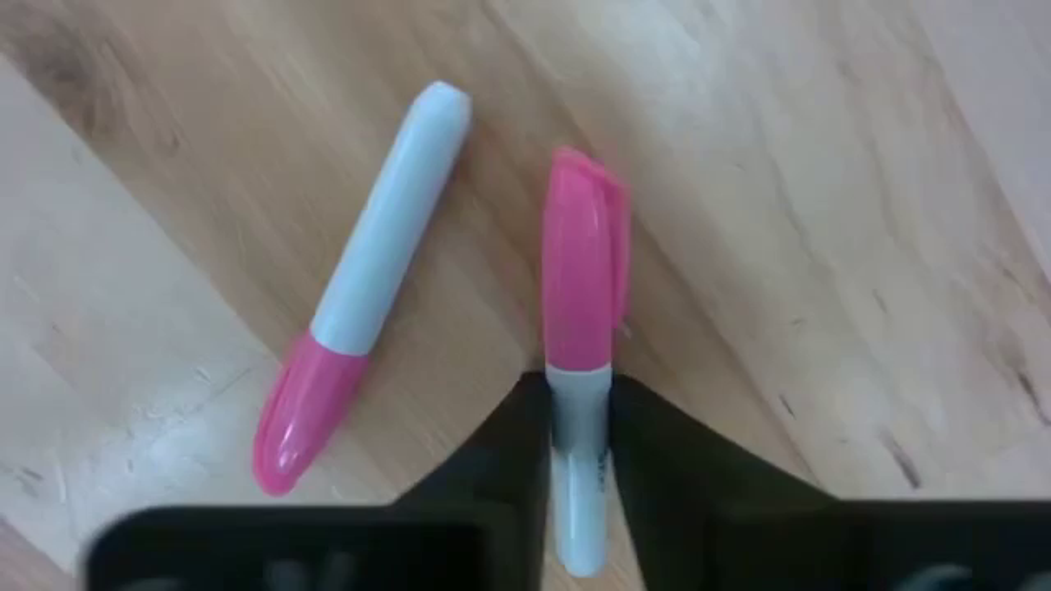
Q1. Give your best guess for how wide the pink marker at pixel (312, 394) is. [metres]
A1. 0.011 metres

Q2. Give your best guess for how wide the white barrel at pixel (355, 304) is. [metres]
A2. 0.010 metres

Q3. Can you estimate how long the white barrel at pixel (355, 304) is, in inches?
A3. 1.8 inches

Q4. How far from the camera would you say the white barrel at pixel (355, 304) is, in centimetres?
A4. 8.6 centimetres

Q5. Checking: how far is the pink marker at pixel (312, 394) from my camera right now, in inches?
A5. 3.4 inches

